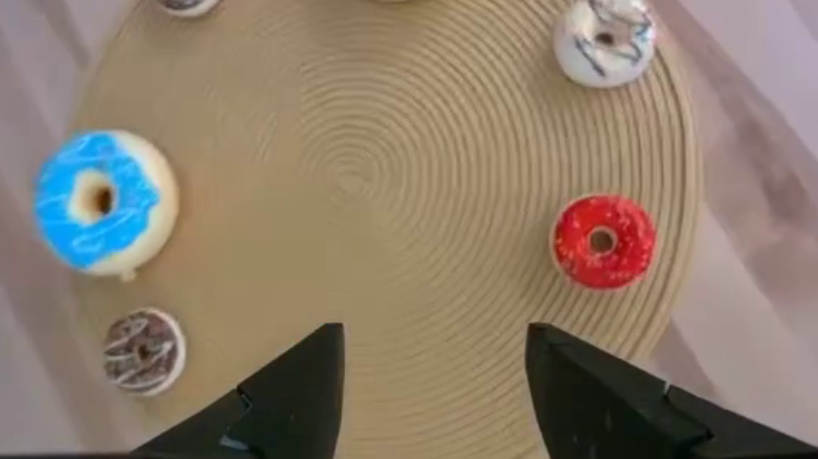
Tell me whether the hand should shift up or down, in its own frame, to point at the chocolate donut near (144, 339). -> Go down.
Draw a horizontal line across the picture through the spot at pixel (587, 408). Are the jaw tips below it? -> No.
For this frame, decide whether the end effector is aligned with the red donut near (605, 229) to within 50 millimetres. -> no
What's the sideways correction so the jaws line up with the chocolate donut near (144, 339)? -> Close to 154 millimetres to the left.
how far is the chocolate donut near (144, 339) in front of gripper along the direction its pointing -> Close to 154 millimetres.
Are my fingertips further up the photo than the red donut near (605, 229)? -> No.
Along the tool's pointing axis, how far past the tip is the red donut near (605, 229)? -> That'd be 142 millimetres.
